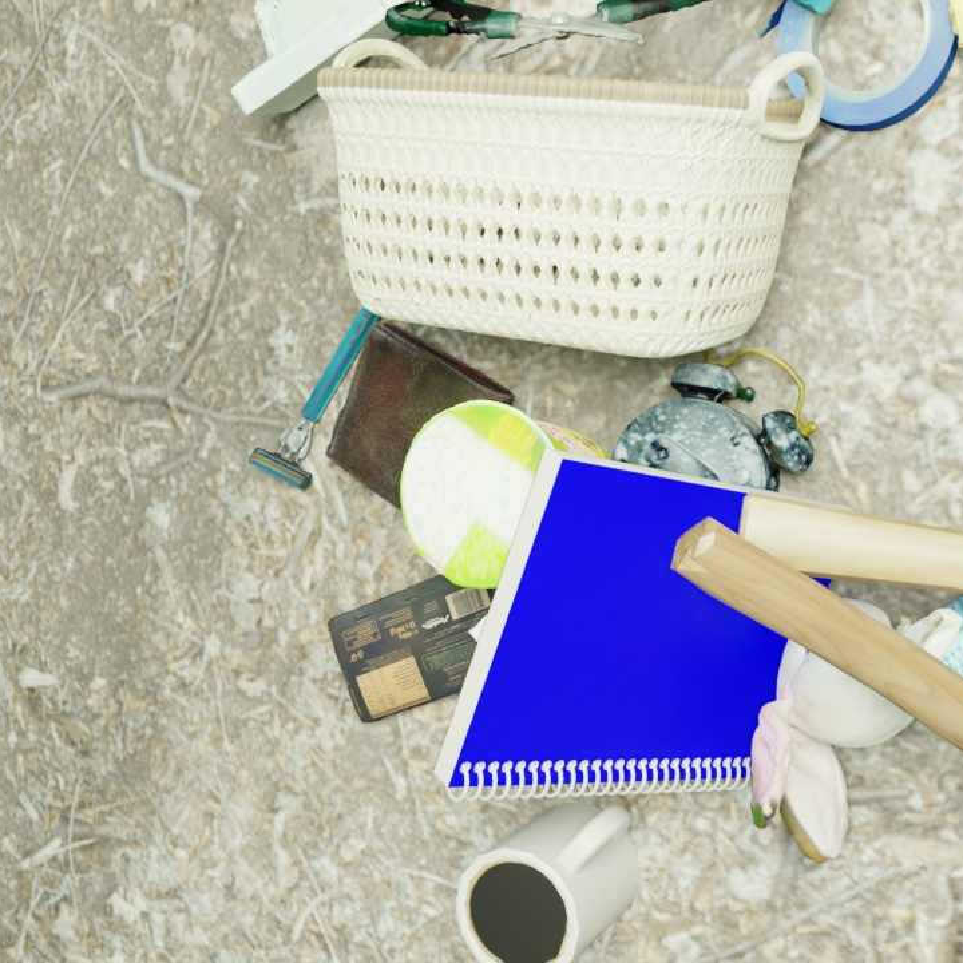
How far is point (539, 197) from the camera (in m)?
0.56
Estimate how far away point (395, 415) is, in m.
0.74
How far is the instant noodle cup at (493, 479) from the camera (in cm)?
68.7
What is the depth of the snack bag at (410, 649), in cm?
77.0
